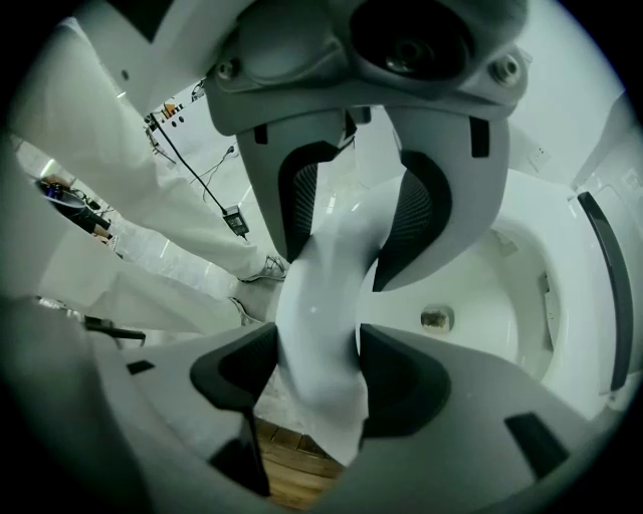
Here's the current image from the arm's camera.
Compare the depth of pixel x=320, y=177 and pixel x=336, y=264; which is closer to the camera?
pixel x=336, y=264
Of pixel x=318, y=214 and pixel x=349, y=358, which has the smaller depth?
pixel x=349, y=358
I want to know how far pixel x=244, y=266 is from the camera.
42.9 cm
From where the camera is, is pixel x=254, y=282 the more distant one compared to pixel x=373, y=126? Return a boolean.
true
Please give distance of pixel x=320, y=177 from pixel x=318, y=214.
25.2 cm
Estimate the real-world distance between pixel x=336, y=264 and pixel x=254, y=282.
58.4 cm
